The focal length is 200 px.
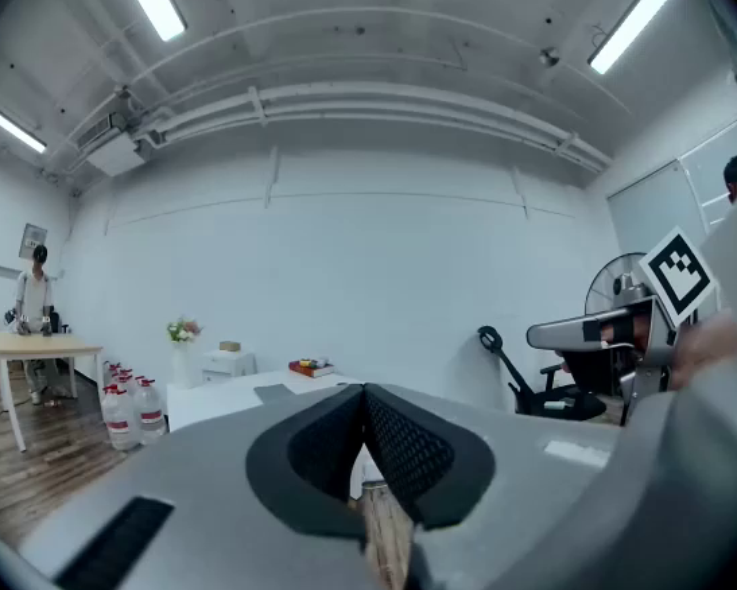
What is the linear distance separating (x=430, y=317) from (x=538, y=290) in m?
1.153

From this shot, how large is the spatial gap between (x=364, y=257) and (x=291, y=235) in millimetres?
647

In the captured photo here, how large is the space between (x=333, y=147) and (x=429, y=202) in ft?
3.575

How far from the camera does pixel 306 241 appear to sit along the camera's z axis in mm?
1598

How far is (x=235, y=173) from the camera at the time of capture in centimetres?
164.6

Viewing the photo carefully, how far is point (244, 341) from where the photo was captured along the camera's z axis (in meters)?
1.505

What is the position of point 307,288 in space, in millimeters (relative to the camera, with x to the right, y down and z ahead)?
(-477, -45, 1563)

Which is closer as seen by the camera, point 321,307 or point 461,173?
point 321,307

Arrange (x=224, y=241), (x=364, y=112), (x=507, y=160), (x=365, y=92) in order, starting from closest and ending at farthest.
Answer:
(x=365, y=92)
(x=364, y=112)
(x=224, y=241)
(x=507, y=160)

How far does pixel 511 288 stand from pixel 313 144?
2.348m

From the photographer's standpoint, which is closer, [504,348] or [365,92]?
[365,92]

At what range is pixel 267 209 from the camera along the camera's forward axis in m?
1.616

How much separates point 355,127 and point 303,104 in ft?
2.147

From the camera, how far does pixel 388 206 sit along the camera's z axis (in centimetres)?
165.1

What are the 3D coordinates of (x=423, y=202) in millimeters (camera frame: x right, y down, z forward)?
(493, -814, 1667)

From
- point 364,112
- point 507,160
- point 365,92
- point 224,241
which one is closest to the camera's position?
point 365,92

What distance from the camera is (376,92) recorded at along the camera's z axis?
119.9cm

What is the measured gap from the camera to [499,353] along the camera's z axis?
132.5 cm

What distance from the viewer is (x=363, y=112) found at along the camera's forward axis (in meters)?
1.345

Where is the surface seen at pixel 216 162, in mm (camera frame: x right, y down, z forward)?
(-1682, -1444, 1655)

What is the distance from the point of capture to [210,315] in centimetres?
151.0

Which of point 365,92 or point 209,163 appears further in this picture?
point 209,163

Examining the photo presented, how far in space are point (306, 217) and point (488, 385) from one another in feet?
6.951
